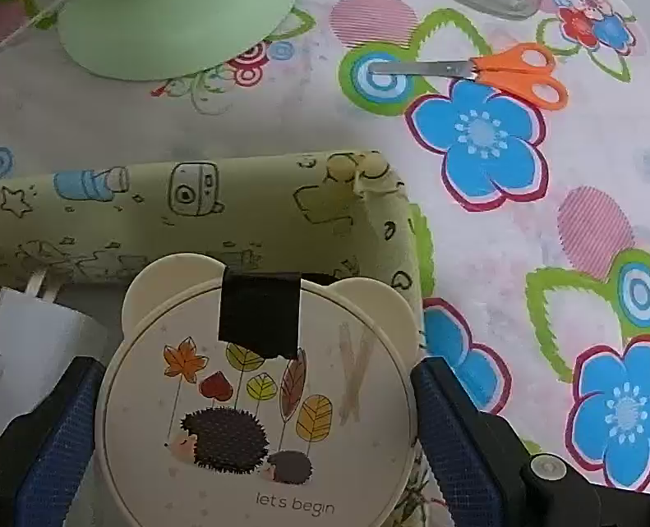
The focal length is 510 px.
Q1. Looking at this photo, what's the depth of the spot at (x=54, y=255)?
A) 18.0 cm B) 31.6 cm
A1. A)

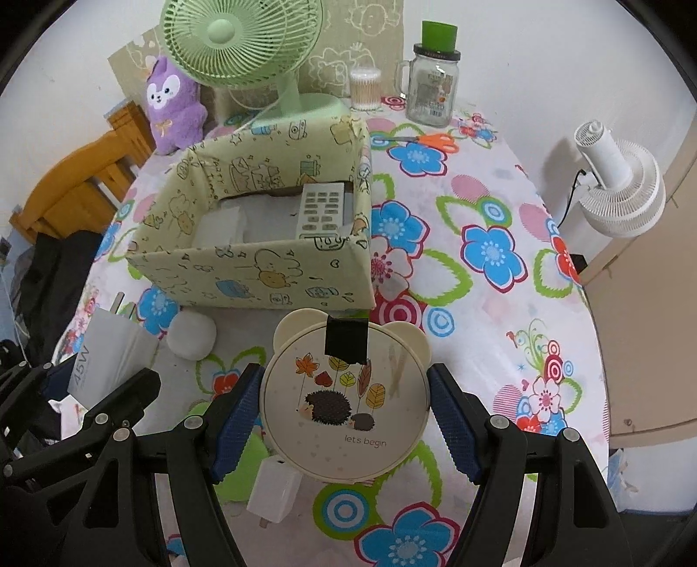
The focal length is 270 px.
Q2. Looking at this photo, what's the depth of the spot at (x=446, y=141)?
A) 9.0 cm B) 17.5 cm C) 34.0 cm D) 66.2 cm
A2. C)

